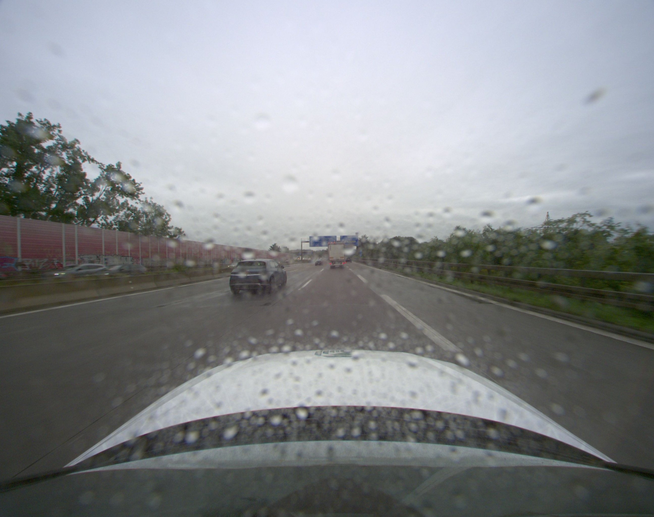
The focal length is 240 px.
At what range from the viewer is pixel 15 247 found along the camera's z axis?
77.0 feet

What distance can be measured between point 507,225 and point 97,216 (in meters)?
60.8

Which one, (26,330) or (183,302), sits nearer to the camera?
(26,330)

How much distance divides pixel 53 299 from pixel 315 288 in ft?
33.5

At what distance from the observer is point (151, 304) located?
8736 millimetres

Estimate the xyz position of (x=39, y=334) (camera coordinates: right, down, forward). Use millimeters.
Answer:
(-6340, 1653, 5317)

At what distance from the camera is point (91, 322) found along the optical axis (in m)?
6.36

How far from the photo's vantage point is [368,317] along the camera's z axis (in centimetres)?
628

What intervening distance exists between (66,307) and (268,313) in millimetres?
7879

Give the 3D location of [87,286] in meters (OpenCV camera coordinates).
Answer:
(-10.65, 1.27, 10.65)

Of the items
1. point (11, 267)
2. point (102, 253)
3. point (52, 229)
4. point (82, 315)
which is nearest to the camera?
point (82, 315)

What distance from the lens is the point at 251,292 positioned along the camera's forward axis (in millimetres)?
9440

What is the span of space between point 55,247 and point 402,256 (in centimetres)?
4063

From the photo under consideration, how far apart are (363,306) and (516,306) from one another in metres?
4.96

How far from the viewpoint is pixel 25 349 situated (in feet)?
14.3

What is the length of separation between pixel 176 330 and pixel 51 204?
132 feet

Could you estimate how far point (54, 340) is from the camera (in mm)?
4879

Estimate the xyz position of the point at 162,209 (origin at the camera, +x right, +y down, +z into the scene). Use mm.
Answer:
(-30235, -8421, 43651)

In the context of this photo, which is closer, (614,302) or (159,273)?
(614,302)

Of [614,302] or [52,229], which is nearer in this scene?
[614,302]

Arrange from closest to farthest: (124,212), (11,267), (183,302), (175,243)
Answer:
(183,302) < (11,267) < (124,212) < (175,243)

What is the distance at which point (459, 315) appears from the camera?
635 cm

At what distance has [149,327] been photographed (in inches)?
229
